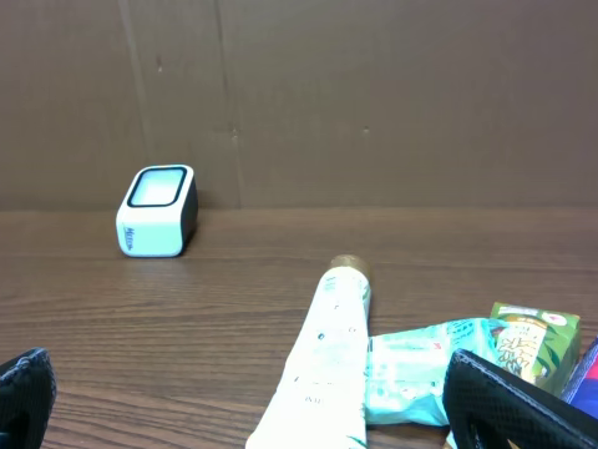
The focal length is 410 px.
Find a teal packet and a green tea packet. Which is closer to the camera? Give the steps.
Teal packet: pixel (409, 354), depth ~ 29.5 cm
Green tea packet: pixel (540, 337), depth ~ 26.4 cm
Depths: 26.4 < 29.5
Closer to the camera: green tea packet
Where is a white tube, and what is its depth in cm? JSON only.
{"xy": [313, 418], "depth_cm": 25.6}
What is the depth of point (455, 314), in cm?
37.5
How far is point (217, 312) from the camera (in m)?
0.415
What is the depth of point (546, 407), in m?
0.065
